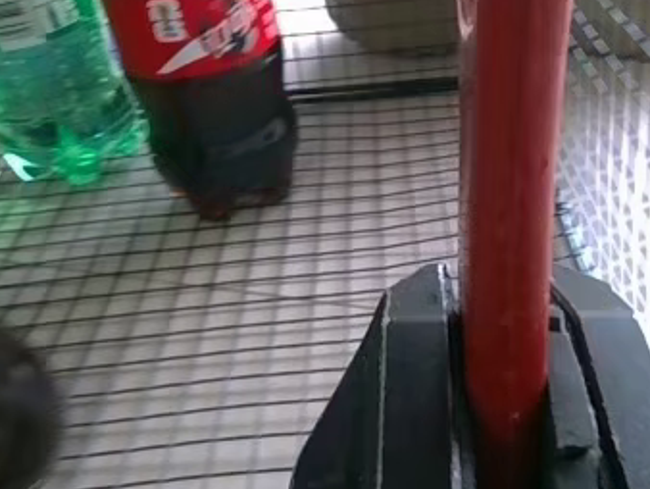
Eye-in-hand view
Query: Can you tell how much farther the camera is from the point at (91, 166) than from the point at (112, 337), in metres? Leave out the unit.
Result: 0.069
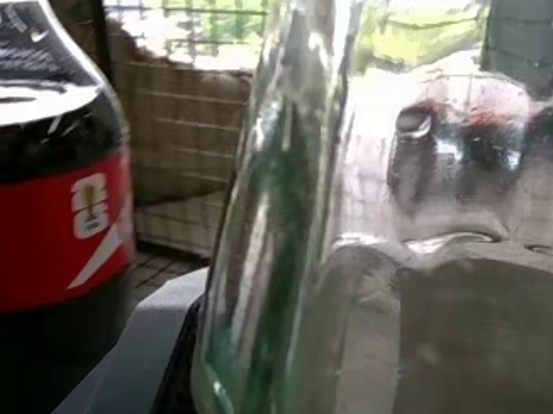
Query: Can you tell how much farther the camera is from the point at (175, 257) than from the point at (146, 370), in metres? Leave out the unit.
Result: 0.272
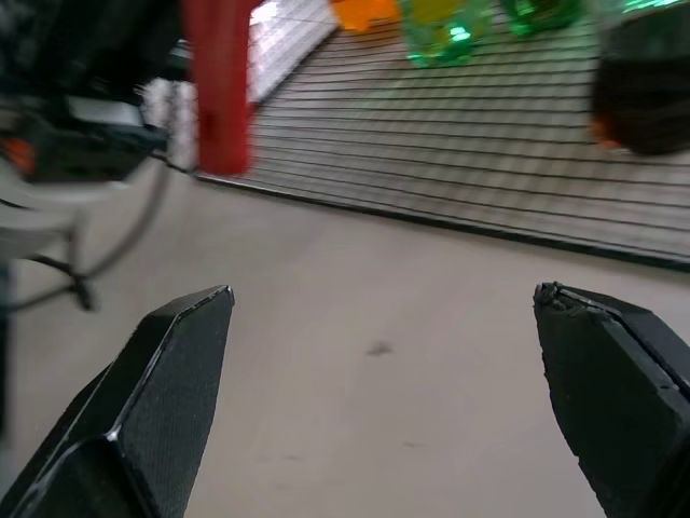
Query: Can you tell how much farther the camera is from the point at (305, 167) than from the point at (322, 225), in metres? Leave out the unit.
Result: 0.040
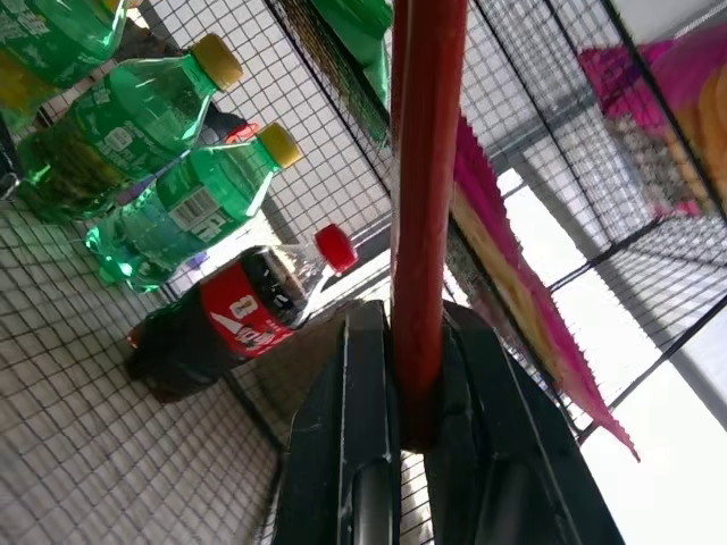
Query: Can you tell how much farther the camera is from the point at (65, 226) than from the point at (395, 325), in metres? Leave out the unit.
Result: 0.233
